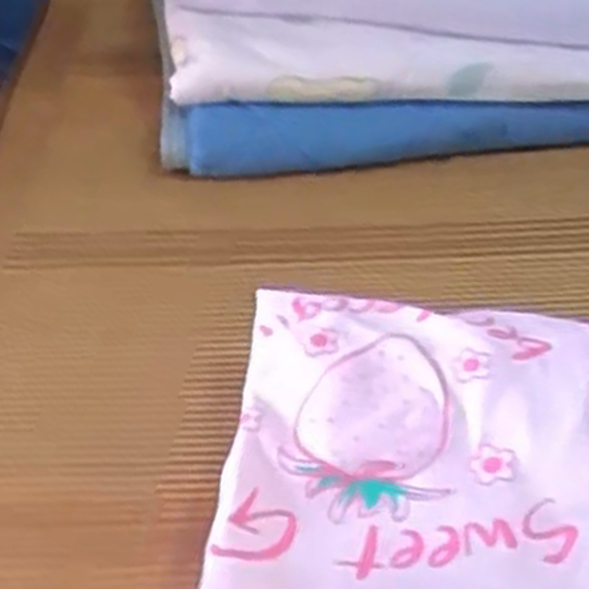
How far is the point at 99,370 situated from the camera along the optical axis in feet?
2.222

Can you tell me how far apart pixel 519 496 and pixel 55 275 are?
371 mm

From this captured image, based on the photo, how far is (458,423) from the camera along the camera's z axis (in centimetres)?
54.6

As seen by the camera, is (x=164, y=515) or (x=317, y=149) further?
(x=317, y=149)

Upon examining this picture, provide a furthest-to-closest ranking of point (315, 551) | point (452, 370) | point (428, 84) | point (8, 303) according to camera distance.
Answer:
point (428, 84) > point (8, 303) > point (452, 370) > point (315, 551)

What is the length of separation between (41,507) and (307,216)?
0.991 ft

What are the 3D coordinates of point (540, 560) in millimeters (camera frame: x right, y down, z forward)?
(115, 124, 492)

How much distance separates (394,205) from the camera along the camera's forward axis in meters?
0.784

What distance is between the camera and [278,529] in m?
0.502

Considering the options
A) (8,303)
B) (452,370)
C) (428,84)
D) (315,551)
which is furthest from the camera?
(428,84)

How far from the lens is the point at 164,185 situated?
83.5 cm

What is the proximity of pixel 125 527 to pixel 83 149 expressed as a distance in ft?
1.394

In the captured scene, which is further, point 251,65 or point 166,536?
point 251,65

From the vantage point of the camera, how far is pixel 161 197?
0.827 metres

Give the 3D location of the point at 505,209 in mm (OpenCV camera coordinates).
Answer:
(159, -64, 789)

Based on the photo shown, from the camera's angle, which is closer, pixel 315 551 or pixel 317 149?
pixel 315 551

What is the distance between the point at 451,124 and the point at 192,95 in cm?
20.2

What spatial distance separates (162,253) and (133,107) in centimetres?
23.5

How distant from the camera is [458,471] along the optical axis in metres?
0.529

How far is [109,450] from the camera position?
0.617 m

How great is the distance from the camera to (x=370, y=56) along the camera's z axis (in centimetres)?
78.8

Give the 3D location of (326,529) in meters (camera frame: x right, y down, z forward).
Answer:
(0.015, 0.112, 0.505)

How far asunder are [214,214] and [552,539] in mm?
394
